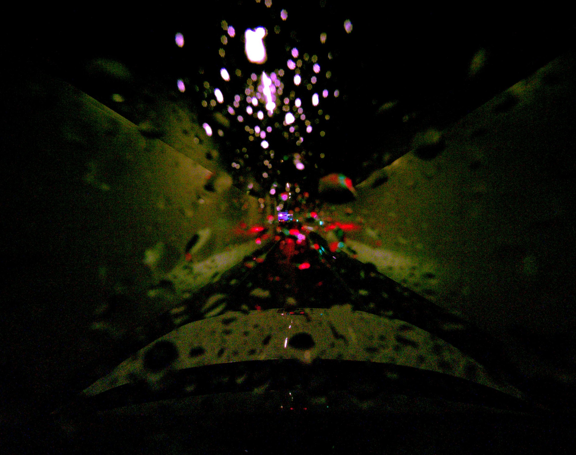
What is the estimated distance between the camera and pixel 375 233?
6927 mm

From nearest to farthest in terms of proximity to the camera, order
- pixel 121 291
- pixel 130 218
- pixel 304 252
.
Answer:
pixel 121 291 → pixel 130 218 → pixel 304 252

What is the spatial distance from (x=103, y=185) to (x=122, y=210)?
1.31 feet

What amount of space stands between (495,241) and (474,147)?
129cm

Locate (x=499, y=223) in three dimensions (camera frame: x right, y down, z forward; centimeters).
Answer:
(259, -5, 266)

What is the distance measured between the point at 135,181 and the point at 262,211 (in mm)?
12549

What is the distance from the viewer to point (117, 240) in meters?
2.95

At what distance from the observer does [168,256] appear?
406cm

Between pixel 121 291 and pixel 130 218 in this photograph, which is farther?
pixel 130 218

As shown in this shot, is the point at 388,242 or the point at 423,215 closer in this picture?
the point at 423,215

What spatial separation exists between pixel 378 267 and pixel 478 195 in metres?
4.16

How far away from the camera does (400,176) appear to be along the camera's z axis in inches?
202

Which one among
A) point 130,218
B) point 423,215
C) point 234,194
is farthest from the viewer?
point 234,194

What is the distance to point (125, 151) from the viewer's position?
3.11 meters

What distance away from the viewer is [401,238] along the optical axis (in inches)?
206

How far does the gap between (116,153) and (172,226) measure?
63.4 inches

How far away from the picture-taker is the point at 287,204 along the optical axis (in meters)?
49.4

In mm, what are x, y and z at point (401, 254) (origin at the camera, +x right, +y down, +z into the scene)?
(2735, 651, 5297)

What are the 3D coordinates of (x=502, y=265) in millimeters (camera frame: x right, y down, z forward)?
(2583, 451, 2624)

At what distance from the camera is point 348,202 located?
10353 millimetres

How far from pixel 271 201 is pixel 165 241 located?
1842cm

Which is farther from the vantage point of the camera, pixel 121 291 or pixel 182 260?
pixel 182 260

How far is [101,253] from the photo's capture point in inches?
106
